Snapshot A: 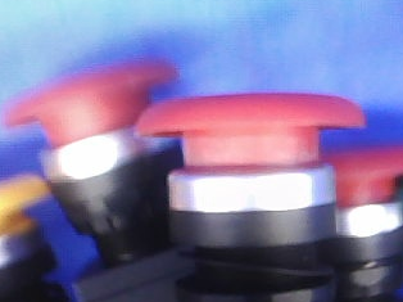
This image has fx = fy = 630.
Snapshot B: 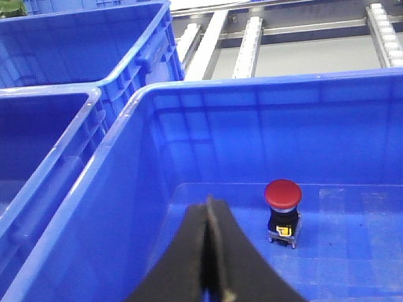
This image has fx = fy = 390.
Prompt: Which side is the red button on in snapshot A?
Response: left

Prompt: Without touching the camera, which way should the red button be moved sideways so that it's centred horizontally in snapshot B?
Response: left

